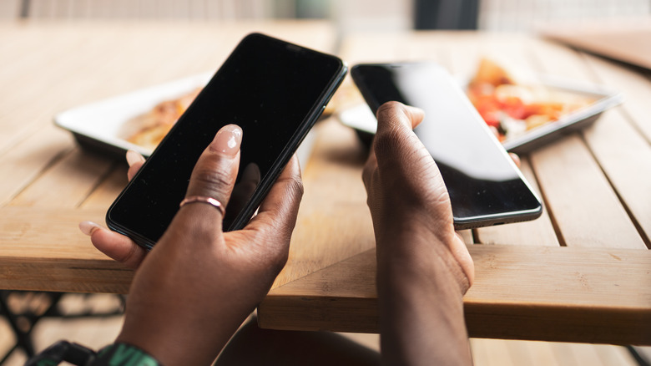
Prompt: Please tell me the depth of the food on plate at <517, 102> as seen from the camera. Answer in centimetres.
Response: 53.7 centimetres

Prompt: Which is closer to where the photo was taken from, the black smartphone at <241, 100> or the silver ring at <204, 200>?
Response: the silver ring

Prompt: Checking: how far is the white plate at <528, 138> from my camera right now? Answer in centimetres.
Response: 48.3 centimetres

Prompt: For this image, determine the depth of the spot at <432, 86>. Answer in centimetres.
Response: 48.5 centimetres

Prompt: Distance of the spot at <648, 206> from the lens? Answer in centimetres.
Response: 44.1 centimetres

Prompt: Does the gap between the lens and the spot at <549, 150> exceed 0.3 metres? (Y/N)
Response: Y

